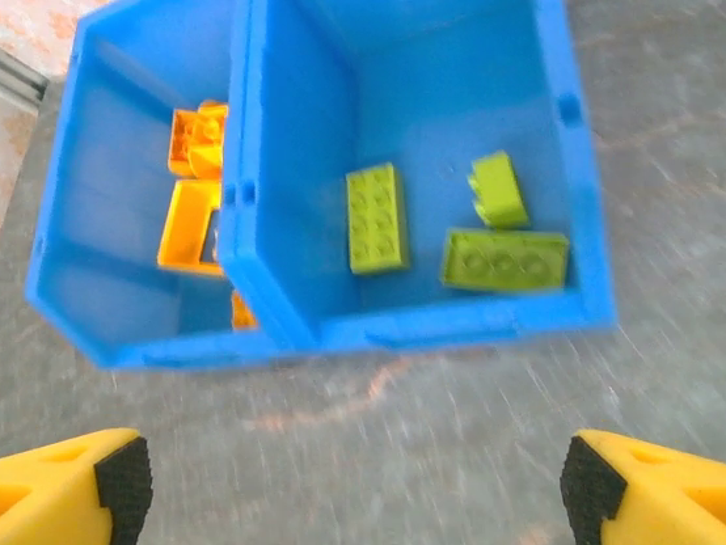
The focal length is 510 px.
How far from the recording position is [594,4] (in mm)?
312

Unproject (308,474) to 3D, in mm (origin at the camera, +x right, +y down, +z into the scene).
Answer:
(-33, 122, 310)

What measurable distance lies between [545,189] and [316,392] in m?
0.18

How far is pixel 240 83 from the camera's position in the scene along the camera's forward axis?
10.25 inches

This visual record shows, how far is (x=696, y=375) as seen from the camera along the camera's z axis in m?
0.24

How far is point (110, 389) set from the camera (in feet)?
1.30

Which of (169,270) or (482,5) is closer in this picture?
(482,5)

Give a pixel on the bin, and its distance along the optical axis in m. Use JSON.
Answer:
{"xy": [581, 173], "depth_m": 0.176}

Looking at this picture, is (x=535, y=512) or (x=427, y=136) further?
(x=427, y=136)

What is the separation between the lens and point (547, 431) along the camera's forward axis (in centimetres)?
26.2

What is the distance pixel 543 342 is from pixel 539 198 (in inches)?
3.19

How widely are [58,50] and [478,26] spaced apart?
0.46 meters

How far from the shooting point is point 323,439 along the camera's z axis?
313 mm

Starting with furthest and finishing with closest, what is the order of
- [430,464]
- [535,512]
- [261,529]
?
[261,529] > [430,464] > [535,512]

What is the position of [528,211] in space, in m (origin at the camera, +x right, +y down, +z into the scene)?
(0.094, -0.035, 0.291)

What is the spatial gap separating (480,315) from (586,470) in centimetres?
14.8

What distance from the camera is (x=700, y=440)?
23.5 centimetres

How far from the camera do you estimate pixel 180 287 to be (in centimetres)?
38.5
